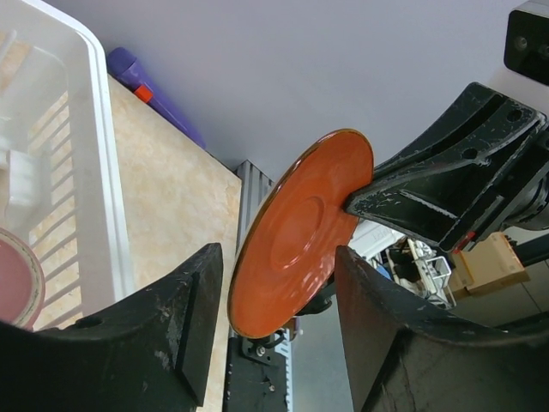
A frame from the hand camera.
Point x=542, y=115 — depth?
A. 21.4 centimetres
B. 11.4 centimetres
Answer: A.
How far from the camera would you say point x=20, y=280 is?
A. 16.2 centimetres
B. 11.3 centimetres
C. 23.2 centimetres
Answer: C.
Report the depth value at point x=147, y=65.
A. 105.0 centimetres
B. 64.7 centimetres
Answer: B.
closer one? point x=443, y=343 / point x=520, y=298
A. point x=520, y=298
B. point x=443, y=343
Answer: B.
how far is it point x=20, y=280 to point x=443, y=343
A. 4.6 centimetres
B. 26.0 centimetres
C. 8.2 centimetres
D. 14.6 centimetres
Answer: B.
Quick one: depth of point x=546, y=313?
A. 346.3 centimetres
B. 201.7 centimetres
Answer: A.
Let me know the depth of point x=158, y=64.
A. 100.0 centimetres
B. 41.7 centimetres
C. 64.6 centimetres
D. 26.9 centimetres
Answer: C.
